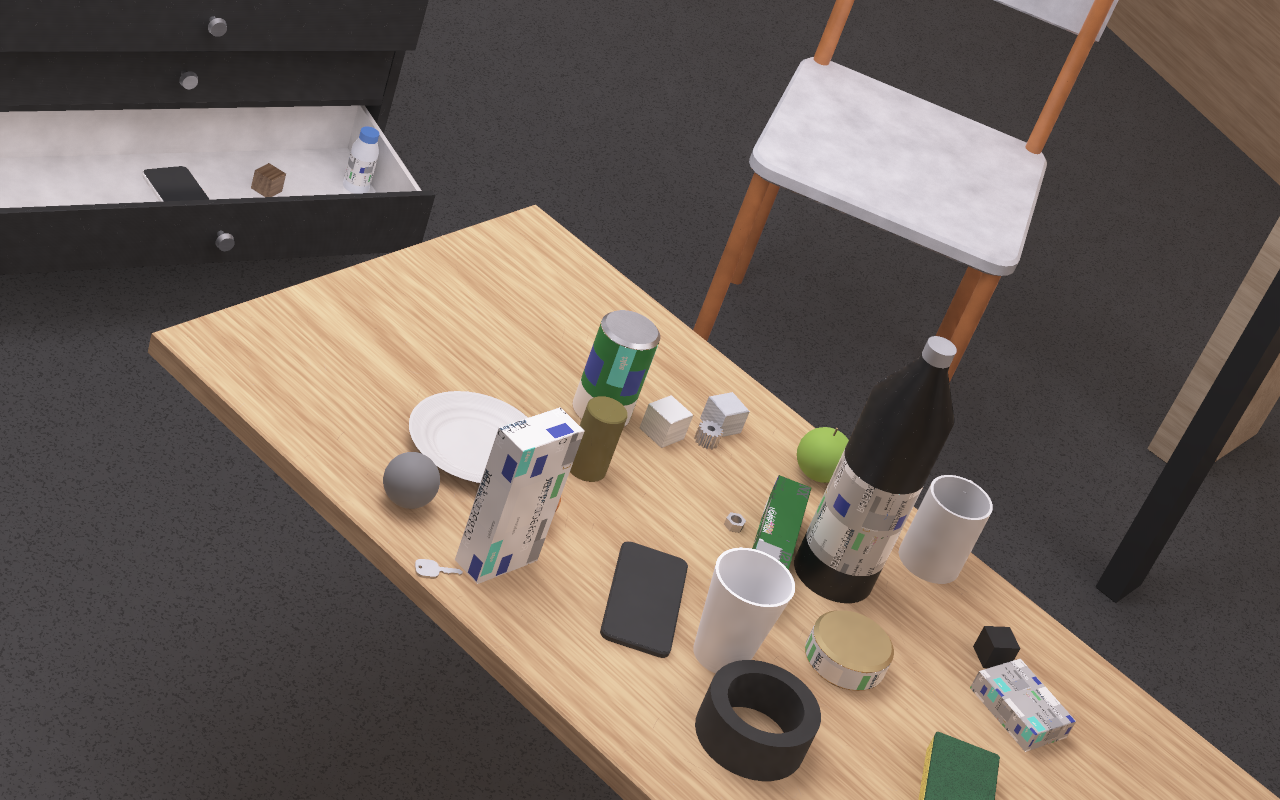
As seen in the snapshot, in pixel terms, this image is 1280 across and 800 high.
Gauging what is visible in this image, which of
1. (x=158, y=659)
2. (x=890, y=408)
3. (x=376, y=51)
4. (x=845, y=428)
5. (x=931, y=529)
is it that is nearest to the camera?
(x=890, y=408)

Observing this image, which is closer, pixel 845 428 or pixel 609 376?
pixel 609 376

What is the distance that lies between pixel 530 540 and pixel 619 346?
268mm

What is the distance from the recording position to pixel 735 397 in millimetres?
2429

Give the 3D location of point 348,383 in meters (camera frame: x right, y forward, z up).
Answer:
(-0.309, 2.302, 0.017)

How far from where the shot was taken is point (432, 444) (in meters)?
2.252

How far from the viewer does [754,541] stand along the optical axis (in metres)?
2.292

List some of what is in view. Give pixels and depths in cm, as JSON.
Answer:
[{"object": "bottle", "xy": [879, 477], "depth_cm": 216.1}]

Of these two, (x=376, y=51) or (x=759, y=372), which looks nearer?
(x=376, y=51)

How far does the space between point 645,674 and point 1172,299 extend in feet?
8.168

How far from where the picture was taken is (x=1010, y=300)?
4.113m

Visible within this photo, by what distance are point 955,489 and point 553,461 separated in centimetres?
50.4

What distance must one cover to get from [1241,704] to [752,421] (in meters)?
1.292

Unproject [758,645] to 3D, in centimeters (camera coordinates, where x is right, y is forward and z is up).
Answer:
(11.5, 210.5, -23.8)

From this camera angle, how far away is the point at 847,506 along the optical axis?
7.202 feet

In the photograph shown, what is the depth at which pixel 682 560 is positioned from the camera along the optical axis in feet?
7.302

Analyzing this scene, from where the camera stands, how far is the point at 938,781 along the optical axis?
6.744 feet

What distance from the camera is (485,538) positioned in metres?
2.092
